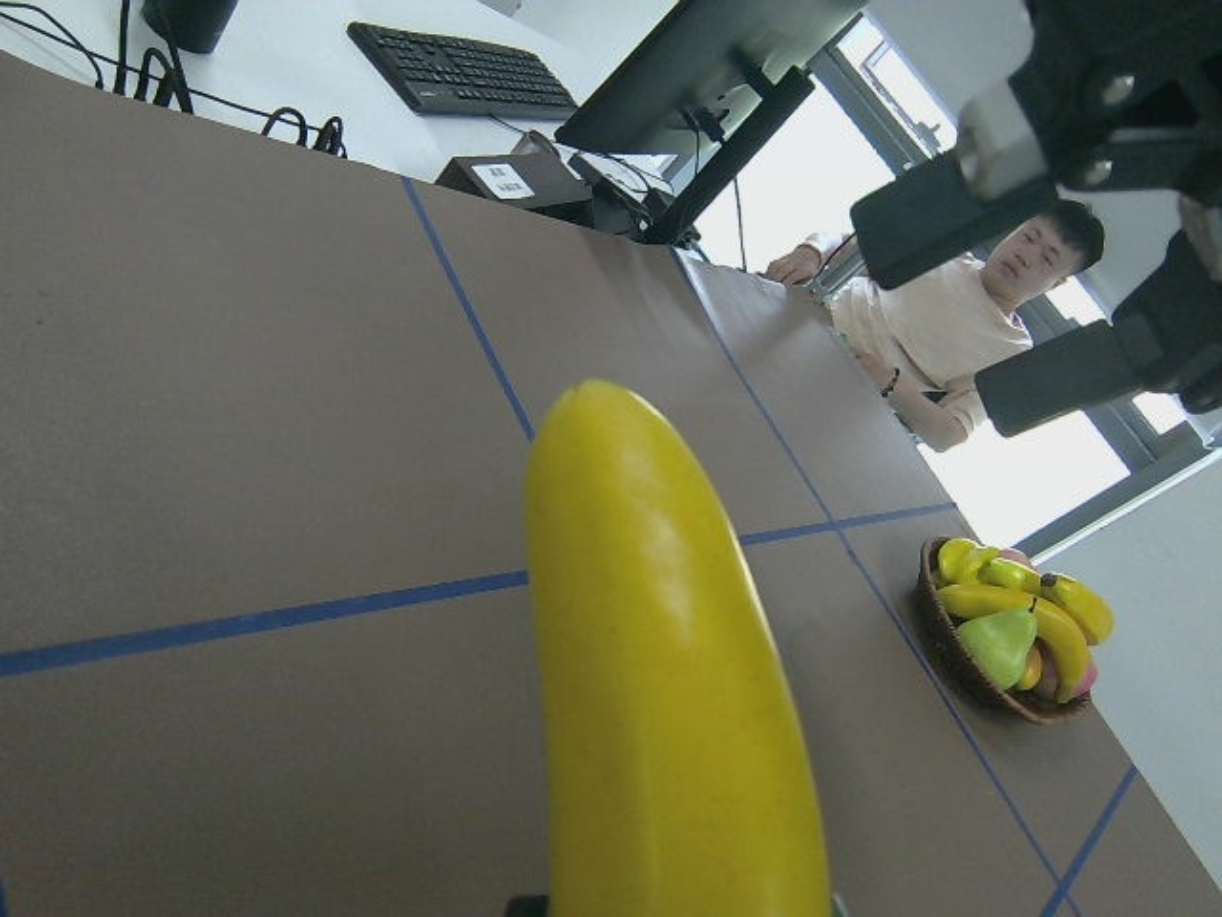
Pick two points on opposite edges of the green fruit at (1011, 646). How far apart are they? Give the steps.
Physical size ~ 6.6 cm
Edges: (987, 615), (1025, 665)
Apparent size = sqrt((1025 - 987)**2 + (665 - 615)**2) = 63 px
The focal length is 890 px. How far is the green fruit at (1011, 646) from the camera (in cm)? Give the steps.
Distance = focal length * physical size / apparent size = 890 * 6.6 / 63 = 93.2 cm
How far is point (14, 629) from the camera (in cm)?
36.8
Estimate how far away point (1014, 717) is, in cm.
96.9
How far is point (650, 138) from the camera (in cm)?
113.4
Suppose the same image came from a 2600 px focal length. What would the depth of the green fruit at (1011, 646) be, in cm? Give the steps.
Distance = focal length * physical size / apparent size = 2600 * 6.6 / 63 = 272.4 cm
